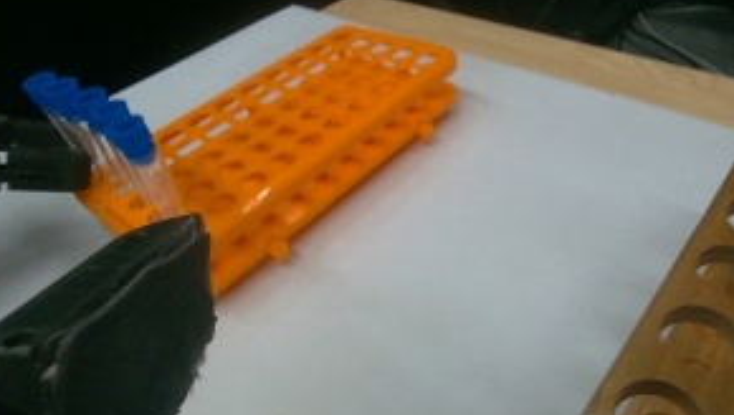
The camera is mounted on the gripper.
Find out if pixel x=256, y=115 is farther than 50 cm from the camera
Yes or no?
No

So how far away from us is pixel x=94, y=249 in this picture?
0.381 m

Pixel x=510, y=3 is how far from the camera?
1.548 m

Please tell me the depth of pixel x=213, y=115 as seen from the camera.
0.387 m

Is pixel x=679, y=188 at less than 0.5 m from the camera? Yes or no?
Yes

